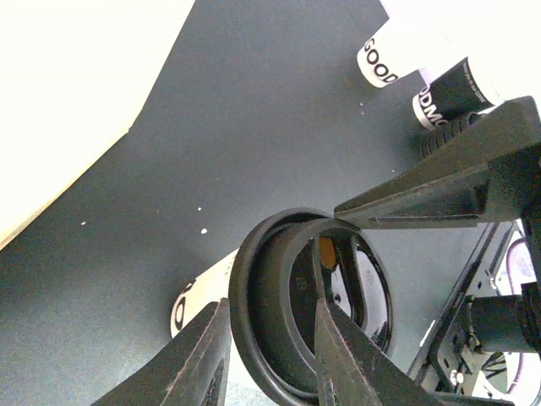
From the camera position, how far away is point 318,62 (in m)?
0.398

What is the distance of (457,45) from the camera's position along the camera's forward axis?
0.381m

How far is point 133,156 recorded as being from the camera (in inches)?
9.19

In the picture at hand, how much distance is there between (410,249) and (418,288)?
44 millimetres

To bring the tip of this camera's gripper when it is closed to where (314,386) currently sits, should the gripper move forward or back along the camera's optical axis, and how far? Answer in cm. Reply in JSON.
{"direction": "forward", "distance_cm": 2.7}

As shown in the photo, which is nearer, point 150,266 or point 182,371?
point 182,371

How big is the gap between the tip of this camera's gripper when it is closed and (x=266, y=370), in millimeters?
35

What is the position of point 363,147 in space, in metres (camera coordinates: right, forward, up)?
(0.110, 0.399, 0.070)

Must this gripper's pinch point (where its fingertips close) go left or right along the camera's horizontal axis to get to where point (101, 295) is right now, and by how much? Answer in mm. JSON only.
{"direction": "left", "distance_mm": 103}

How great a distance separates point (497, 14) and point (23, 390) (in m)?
0.515

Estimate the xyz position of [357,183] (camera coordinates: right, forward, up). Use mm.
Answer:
(97, 373, 25)

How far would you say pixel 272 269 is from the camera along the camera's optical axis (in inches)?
5.00

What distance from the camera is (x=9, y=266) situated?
0.176 meters

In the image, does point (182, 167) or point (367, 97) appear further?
point (367, 97)

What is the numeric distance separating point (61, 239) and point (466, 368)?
0.414 metres

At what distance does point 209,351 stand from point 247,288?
0.185 ft

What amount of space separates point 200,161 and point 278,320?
175 millimetres

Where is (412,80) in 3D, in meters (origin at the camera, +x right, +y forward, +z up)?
(0.230, 0.537, 0.203)

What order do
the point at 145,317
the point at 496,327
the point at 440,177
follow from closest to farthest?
the point at 440,177 → the point at 145,317 → the point at 496,327

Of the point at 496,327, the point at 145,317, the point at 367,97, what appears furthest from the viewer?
the point at 367,97

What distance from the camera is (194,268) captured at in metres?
0.235

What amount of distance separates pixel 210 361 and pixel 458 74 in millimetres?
507

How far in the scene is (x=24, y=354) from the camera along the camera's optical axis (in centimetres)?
17.0

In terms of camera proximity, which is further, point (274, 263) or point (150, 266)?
point (150, 266)

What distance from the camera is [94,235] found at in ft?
0.671

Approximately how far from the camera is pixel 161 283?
0.719 ft

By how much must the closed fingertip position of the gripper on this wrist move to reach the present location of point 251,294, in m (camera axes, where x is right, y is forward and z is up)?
(-0.009, 0.034, -0.002)
